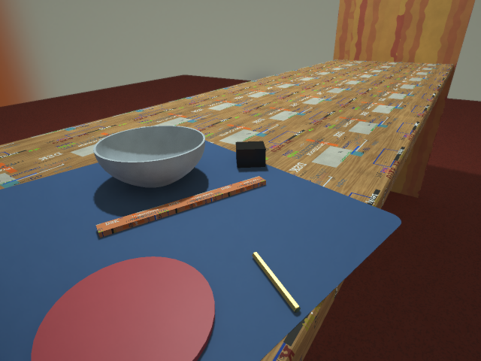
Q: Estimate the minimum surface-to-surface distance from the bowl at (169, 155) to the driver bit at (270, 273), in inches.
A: 5.0
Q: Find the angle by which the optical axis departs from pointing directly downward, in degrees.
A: 63
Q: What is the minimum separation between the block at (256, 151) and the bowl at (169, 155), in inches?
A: 1.6
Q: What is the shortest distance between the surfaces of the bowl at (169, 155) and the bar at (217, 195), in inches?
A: 1.1
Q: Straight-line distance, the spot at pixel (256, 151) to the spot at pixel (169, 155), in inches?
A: 4.5
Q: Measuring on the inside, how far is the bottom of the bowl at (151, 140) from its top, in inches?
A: 1.6
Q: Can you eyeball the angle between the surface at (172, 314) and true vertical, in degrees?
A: 90
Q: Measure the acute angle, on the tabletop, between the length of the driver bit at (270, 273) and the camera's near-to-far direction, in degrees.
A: 25
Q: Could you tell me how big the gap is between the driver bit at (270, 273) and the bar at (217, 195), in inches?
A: 3.6
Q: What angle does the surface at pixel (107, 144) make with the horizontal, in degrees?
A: 81
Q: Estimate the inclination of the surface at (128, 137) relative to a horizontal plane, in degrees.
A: 79
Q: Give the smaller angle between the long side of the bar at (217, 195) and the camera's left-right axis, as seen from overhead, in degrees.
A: 32
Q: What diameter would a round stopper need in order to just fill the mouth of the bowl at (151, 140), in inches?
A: 4.6
